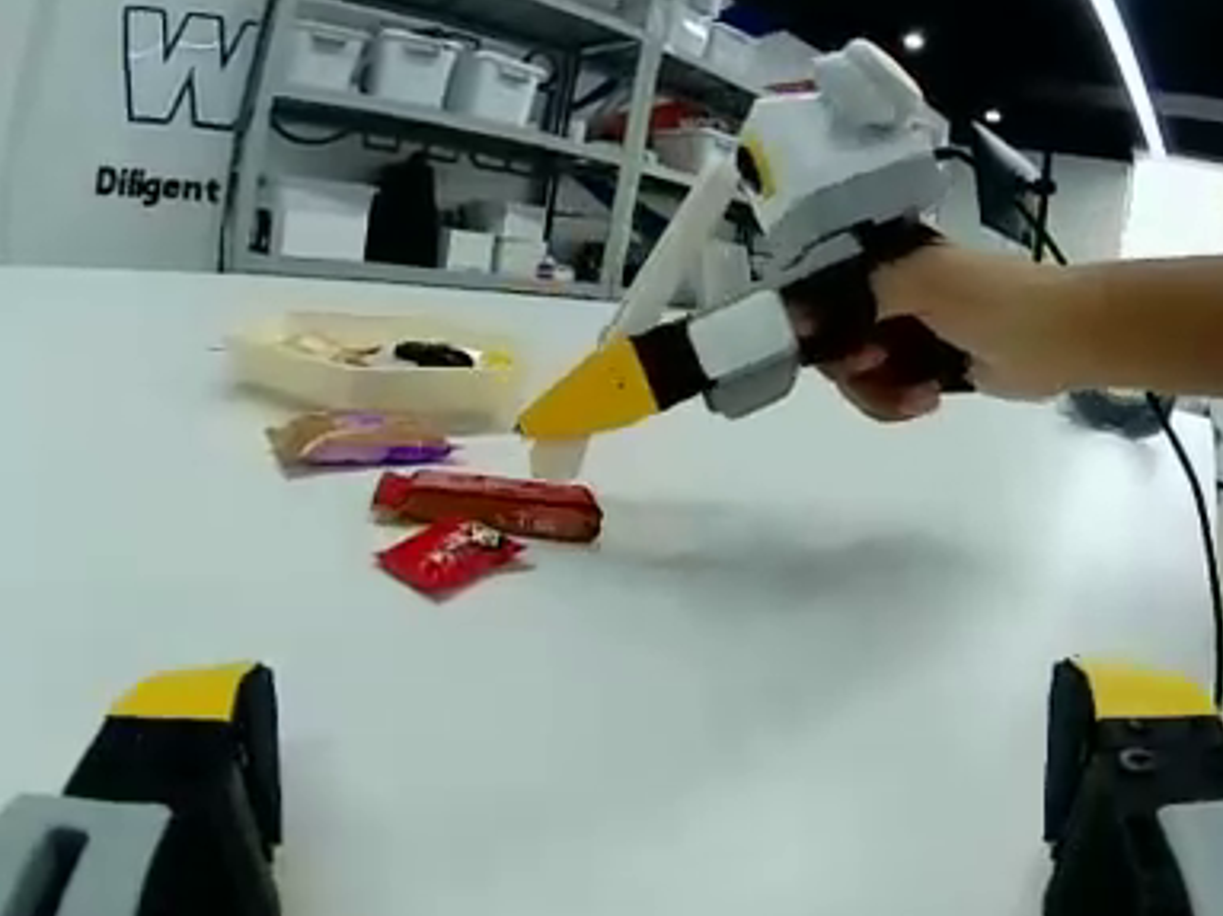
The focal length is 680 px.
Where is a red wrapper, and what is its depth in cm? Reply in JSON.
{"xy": [560, 512], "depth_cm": 25.0}
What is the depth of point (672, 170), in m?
2.804
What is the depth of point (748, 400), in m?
0.252
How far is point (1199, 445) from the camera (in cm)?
82.5
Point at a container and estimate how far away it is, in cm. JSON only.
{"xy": [410, 65], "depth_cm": 200.1}
